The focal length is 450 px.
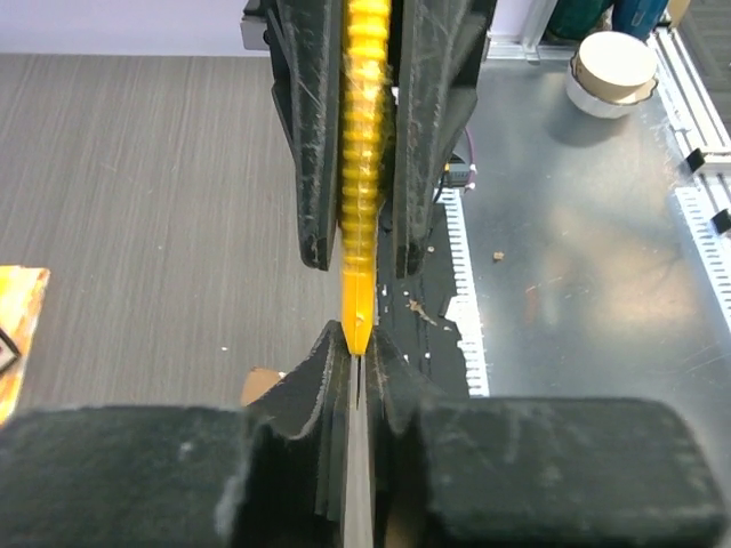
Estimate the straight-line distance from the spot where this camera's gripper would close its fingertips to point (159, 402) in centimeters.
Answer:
46.0

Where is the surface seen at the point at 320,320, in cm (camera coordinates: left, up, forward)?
(5.9, -5.6, 57.1)

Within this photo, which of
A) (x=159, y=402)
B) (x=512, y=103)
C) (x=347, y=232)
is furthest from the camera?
(x=512, y=103)

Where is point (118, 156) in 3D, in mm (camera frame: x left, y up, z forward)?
(375, 180, 671)

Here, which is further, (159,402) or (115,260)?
(115,260)

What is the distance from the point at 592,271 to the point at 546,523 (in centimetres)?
66.2

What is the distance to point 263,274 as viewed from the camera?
0.596 m

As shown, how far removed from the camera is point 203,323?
1.849 feet

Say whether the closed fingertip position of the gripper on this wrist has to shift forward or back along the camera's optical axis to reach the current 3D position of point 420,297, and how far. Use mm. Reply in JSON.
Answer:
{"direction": "forward", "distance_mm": 440}

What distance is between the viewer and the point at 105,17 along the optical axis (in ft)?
2.407

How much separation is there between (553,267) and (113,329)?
58.2 centimetres

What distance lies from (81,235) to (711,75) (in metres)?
2.527

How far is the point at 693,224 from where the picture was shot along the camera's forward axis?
658 millimetres

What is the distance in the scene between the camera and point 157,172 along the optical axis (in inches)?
25.98

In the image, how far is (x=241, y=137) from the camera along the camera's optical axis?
0.695m

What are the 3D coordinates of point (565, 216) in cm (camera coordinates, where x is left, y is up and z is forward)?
(-29.2, 8.8, 65.5)

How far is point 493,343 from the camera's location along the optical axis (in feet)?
1.861

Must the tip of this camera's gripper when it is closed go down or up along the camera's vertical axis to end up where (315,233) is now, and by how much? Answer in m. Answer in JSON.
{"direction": "up", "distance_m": 0.027}

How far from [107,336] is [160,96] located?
0.408 metres

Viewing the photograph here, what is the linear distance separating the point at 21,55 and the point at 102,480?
1001 millimetres

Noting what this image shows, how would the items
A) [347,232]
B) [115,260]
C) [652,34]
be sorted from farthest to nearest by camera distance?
[652,34] > [115,260] > [347,232]

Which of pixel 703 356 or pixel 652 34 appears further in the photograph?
pixel 652 34

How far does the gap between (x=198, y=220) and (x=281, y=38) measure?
54.0 cm

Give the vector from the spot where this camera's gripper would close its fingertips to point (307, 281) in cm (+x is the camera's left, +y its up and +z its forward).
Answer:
(7.4, 1.2, 44.5)

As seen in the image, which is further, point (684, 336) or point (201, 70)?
point (201, 70)

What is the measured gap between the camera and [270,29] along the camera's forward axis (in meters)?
0.139

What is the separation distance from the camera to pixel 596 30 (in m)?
0.801
